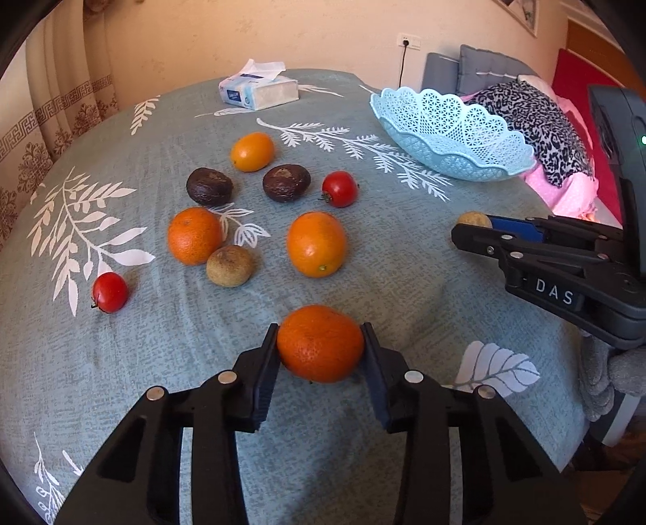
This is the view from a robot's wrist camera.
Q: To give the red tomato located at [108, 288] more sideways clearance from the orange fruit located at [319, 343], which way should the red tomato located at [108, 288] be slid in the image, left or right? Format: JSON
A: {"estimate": "left"}
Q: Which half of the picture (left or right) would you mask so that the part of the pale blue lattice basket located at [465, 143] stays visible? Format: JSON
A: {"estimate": "left"}
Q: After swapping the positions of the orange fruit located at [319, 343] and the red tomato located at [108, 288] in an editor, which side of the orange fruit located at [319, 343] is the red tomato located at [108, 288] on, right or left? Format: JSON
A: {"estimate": "right"}
